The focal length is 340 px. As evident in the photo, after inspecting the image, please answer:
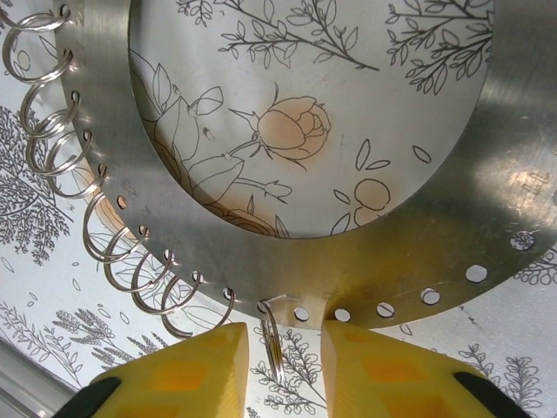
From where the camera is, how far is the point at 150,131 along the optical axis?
103mm

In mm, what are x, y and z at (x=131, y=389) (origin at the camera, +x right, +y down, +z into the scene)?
(-27, 32, 60)

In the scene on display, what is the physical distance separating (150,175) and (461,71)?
0.288 ft

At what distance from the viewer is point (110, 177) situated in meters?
0.111

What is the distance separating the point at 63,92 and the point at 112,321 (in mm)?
86

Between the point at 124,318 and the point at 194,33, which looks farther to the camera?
the point at 124,318

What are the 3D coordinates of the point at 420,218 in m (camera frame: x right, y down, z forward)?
(0.033, 0.002, 0.079)

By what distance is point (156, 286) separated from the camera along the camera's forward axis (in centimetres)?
12.0

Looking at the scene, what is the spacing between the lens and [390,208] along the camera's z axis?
0.085 meters

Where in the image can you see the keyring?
(275, 350)

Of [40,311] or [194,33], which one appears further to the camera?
[40,311]

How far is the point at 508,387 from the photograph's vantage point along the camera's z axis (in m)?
0.087

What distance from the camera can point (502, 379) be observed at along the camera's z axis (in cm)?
8.7

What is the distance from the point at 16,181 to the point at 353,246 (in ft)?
0.426

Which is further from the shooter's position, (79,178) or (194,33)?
(79,178)

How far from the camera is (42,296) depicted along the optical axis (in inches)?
5.71

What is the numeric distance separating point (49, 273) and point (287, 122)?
0.395 ft

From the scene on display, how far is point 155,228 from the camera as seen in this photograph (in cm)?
11.0
